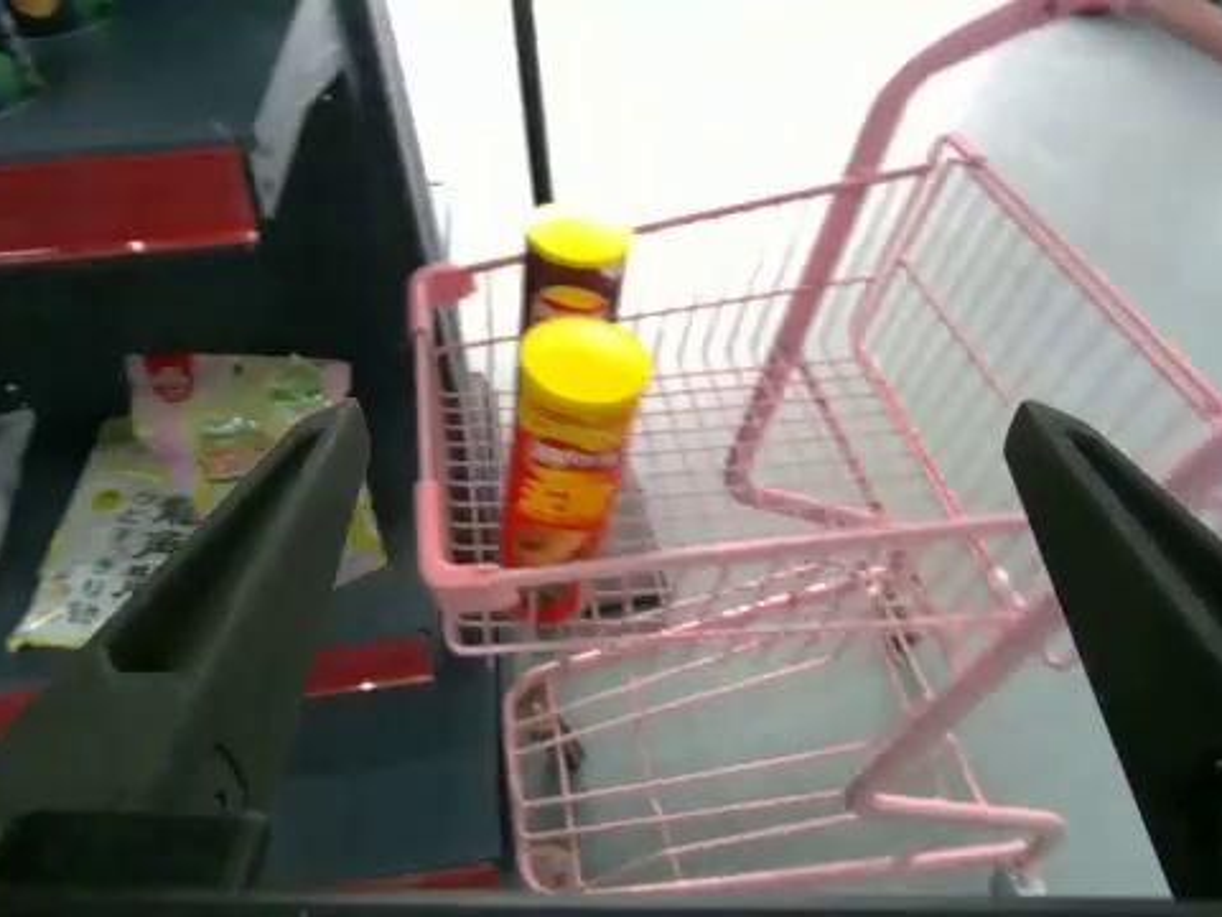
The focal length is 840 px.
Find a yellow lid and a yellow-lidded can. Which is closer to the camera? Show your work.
Yellow lid: at (574, 240), depth ≈ 52.1 cm
Yellow-lidded can: at (584, 357), depth ≈ 43.0 cm
Comparison: 43.0 < 52.1
Closer to the camera: yellow-lidded can
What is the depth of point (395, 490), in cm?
75.0
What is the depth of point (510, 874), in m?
0.94
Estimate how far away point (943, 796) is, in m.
1.06
